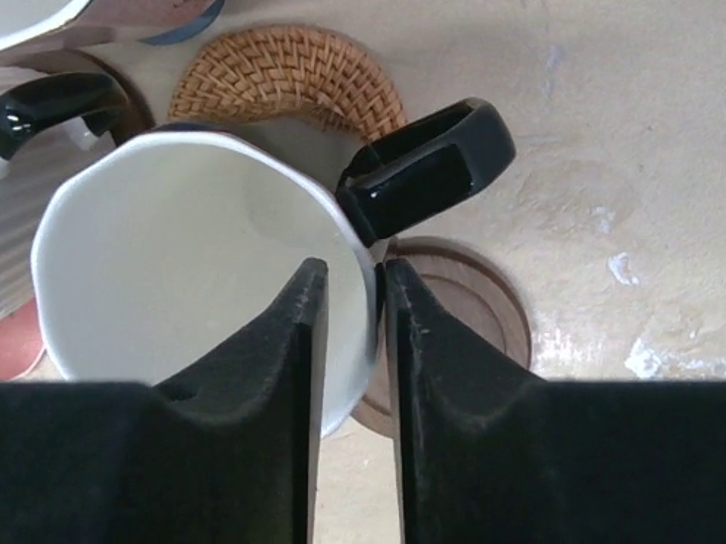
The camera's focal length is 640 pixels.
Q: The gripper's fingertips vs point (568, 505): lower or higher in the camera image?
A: The gripper's fingertips are higher in the camera image.
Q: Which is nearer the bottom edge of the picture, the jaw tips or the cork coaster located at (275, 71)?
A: The jaw tips are closer to the bottom edge than the cork coaster located at (275, 71).
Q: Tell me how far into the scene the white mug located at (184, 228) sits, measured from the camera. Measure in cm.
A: From where the picture was taken, the white mug located at (184, 228) is about 18.8 centimeters away.
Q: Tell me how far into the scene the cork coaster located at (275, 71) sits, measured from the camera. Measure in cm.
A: From where the picture was taken, the cork coaster located at (275, 71) is about 24.5 centimeters away.
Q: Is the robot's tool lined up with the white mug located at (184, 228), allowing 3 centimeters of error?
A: No.
